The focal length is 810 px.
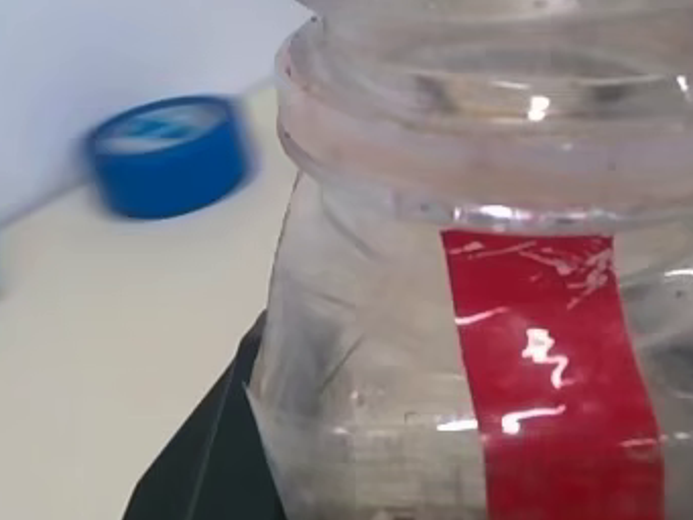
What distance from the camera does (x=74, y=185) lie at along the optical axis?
2.120ft

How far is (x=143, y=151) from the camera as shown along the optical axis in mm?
562

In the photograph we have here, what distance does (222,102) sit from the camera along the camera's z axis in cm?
62.1

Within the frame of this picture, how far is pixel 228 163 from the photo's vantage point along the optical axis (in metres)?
0.591

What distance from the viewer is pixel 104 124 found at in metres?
0.631

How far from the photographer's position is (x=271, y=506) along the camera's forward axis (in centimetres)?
6.3

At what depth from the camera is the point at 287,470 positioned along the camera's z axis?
0.214 ft
